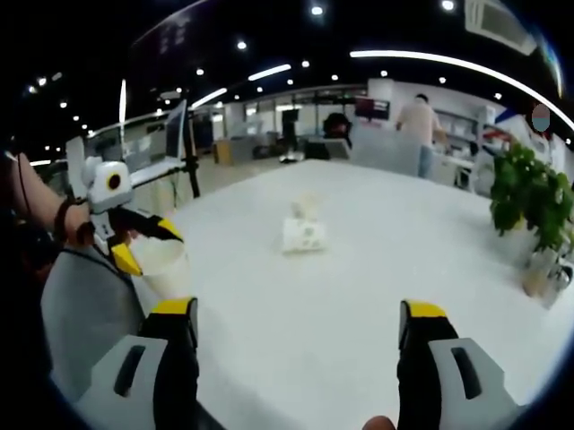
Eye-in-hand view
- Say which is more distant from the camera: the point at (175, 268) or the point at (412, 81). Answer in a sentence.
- Seen from the camera, of the point at (175, 268) and the point at (412, 81) the further one is the point at (412, 81).
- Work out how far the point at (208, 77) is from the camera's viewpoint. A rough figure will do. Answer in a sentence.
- The camera sees the point at (208, 77) at a depth of 3.7 m.
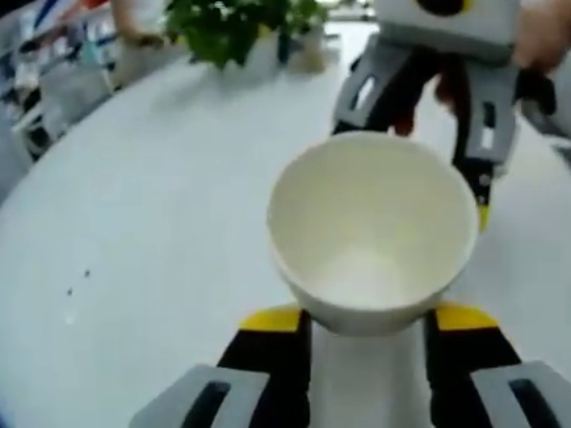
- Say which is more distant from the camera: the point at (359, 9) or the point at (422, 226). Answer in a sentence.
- Seen from the camera, of the point at (359, 9) and the point at (422, 226) the further one is the point at (359, 9).
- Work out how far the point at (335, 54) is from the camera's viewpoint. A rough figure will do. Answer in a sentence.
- The camera sees the point at (335, 54) at a depth of 0.6 m.
